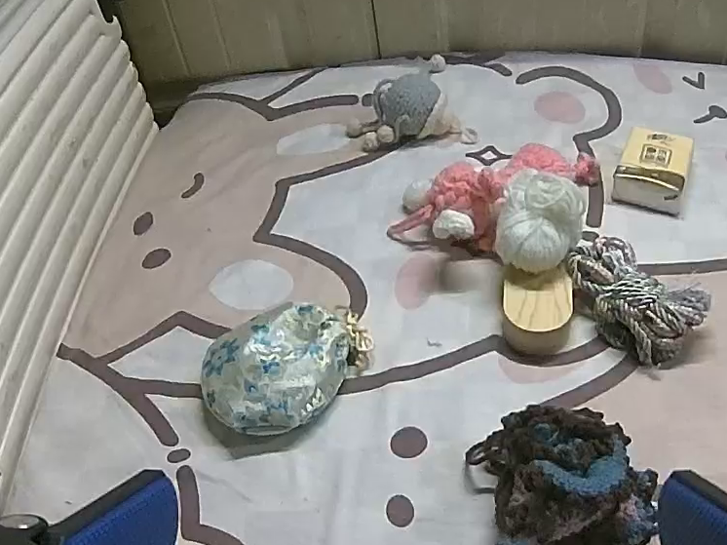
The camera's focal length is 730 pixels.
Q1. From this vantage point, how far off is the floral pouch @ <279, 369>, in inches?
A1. ~16.8 in

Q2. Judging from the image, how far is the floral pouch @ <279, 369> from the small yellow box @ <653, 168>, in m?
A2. ~0.310 m

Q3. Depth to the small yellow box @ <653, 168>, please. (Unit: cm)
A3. ~51.8 cm

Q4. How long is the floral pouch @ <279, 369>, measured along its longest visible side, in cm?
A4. ~11.3 cm

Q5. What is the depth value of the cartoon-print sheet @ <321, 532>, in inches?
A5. ~15.4 in

